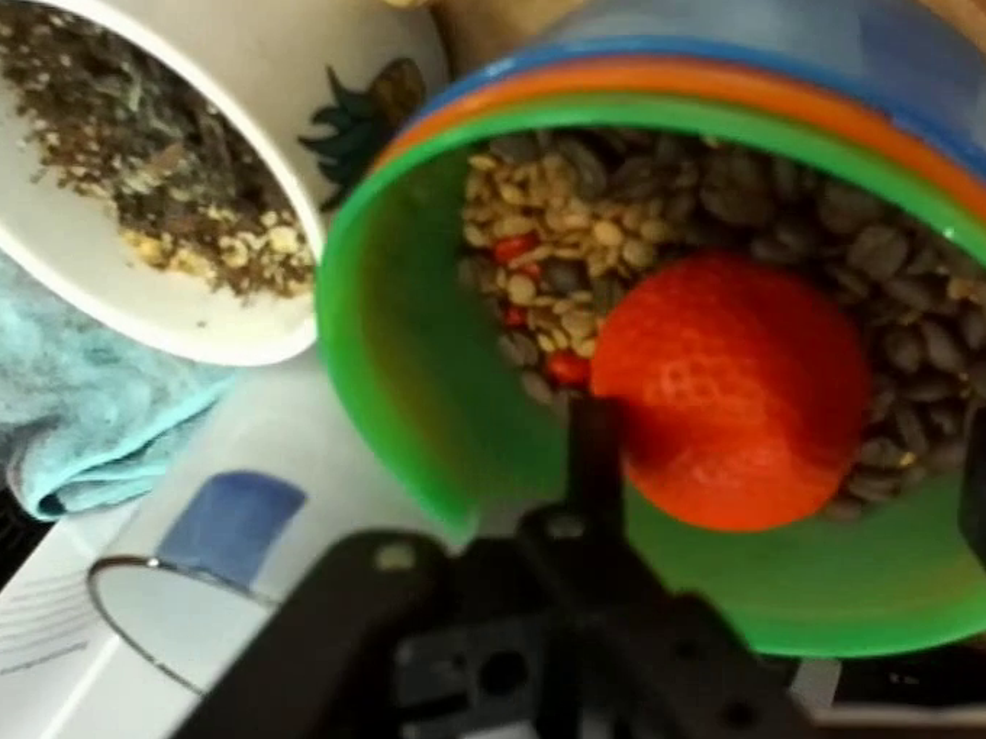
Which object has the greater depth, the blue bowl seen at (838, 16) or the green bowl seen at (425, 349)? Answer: the green bowl
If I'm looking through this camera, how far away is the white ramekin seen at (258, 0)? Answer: 16.7 centimetres
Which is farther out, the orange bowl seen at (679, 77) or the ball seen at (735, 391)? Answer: the ball
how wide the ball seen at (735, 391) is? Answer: 4.4 centimetres
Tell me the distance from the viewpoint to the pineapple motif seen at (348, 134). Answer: 17.4 centimetres
